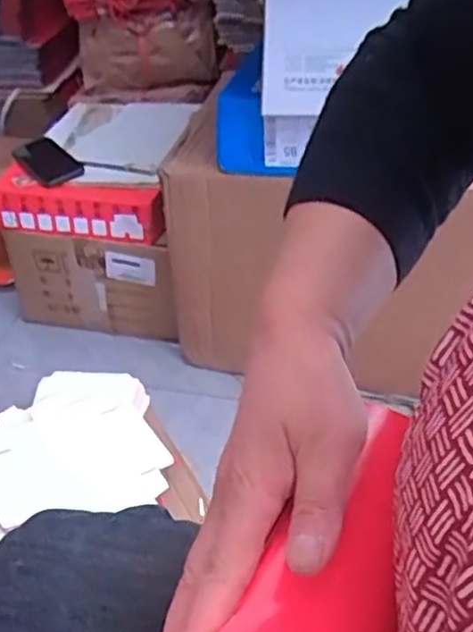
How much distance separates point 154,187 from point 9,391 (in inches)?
17.74

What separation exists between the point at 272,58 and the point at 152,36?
72.0 centimetres

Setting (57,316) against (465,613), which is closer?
(465,613)

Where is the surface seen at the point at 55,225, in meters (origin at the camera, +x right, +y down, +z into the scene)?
(-0.317, -0.148, 1.194)

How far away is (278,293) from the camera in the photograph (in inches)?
12.60

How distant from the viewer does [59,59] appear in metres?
1.762

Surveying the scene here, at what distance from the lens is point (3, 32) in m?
1.627

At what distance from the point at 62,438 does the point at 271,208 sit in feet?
1.651

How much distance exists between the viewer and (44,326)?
133.3 cm

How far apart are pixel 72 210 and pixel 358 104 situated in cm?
88.8

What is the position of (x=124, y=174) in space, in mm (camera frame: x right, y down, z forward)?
(-200, -235, 1231)

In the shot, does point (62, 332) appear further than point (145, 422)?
Yes

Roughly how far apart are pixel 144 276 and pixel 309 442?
100.0cm

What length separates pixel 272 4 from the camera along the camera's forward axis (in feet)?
2.694

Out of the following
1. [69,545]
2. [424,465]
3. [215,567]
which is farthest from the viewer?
[69,545]

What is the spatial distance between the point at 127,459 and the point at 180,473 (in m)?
0.077

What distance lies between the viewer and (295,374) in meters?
0.281

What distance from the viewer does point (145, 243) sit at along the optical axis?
1.196 meters

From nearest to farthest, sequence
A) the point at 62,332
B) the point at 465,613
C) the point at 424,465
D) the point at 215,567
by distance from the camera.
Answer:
the point at 465,613 → the point at 424,465 → the point at 215,567 → the point at 62,332

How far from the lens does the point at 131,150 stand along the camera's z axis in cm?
127.2

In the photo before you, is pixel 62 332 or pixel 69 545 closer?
pixel 69 545

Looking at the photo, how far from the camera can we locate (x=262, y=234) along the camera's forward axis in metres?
1.153

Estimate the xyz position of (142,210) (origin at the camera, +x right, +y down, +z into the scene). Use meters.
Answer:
(-0.160, -0.166, 1.162)
